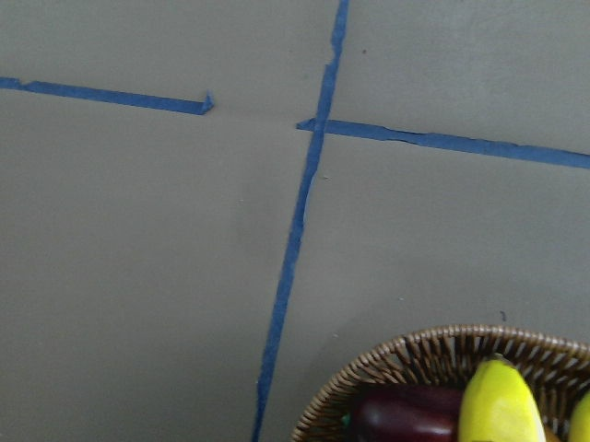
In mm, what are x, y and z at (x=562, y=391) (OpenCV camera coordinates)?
(160, 103, 254)

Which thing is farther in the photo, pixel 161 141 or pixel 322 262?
pixel 161 141

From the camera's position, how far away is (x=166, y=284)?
1.069 ft

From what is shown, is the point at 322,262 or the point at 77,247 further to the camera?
the point at 77,247

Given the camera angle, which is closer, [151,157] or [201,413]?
[201,413]

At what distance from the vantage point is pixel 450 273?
0.284m

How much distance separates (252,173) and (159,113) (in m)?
0.093

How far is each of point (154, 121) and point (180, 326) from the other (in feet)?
0.532

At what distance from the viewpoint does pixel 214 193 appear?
32.4cm

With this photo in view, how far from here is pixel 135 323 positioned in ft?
1.077

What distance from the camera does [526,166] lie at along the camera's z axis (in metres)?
0.280

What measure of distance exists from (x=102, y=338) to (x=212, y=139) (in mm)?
177

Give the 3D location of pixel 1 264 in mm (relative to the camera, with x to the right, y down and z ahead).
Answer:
(-249, 38, 359)

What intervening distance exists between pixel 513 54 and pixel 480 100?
0.038 metres

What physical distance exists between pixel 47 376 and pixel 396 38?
374mm

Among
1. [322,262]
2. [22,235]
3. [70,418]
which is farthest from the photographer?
[22,235]

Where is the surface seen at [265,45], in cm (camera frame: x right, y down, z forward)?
(-2.3, -13.3, 32.5)

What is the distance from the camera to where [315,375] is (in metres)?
0.296

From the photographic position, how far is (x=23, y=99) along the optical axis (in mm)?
368

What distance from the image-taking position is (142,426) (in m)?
0.320

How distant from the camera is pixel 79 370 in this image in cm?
33.5

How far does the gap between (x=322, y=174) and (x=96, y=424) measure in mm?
259

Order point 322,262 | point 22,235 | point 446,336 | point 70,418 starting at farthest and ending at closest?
point 22,235 > point 70,418 > point 322,262 > point 446,336
